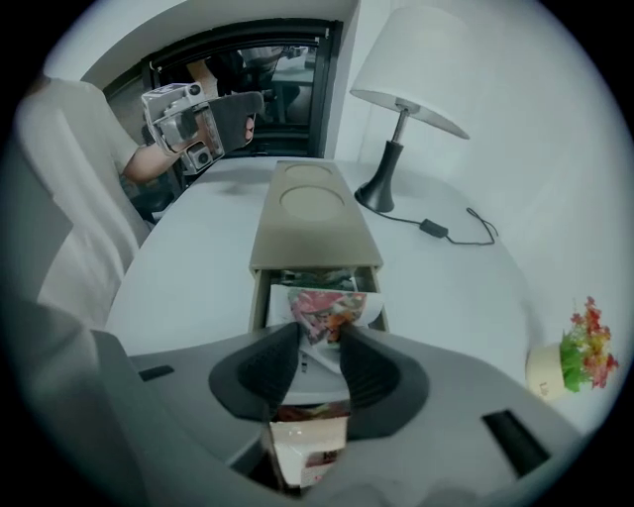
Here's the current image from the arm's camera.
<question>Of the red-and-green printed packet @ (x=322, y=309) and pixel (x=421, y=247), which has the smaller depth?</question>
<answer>red-and-green printed packet @ (x=322, y=309)</answer>
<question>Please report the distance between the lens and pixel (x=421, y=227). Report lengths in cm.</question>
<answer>27.2</answer>
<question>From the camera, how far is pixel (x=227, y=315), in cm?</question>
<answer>14.5</answer>
